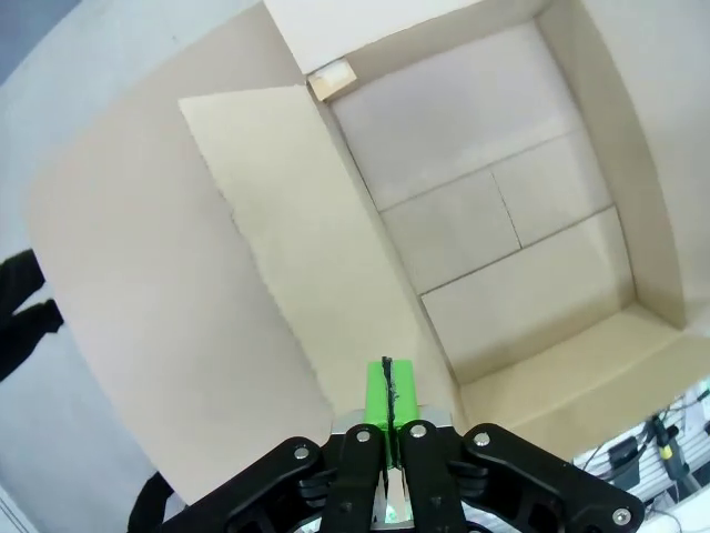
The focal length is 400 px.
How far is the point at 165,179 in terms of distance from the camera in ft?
1.392

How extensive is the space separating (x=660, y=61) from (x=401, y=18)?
21.4cm

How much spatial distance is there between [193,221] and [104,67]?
1.338 metres

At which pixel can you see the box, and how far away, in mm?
(606, 144), 340 mm

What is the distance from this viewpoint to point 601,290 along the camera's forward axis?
405mm

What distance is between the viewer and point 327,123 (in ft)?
1.031

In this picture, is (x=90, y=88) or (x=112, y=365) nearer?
(x=112, y=365)

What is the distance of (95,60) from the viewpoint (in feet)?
3.981

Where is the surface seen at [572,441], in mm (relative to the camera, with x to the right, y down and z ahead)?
(175, 135, 266)

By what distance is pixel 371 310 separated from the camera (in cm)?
28.0

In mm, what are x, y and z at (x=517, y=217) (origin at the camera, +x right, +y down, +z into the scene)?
(174, -57, 397)

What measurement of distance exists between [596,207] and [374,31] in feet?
0.985

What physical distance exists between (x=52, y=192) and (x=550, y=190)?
633 millimetres

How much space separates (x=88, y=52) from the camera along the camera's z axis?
3.958 feet

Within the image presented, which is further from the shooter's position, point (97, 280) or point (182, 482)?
point (182, 482)

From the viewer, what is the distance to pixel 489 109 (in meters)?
0.373

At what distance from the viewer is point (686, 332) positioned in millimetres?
299

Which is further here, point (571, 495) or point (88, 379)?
point (88, 379)
